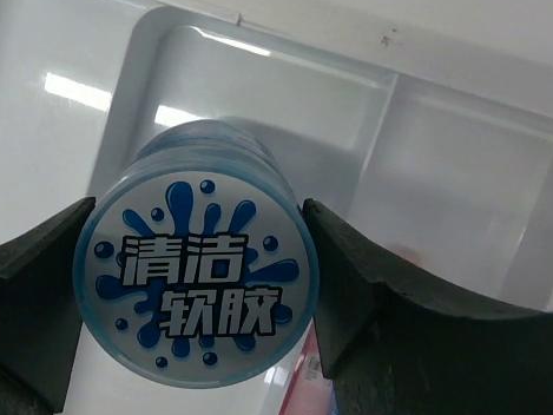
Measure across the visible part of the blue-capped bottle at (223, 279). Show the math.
Real span ≈ 6.1 cm
Opposite edges: (112, 188), (297, 340)
Span in pixels = √((297 − 112)² + (340 − 188)²) = 239 px
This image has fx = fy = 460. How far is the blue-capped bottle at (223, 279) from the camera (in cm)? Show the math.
Depth = focal length × real span / span in pixels = 460 × 6.1 / 239 = 11.7 cm
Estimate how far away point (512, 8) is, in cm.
19.4
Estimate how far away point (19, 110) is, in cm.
22.7
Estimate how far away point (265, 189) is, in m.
0.110
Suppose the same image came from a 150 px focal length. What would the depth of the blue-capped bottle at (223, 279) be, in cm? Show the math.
Depth = focal length × real span / span in pixels = 150 × 6.1 / 239 = 3.8 cm
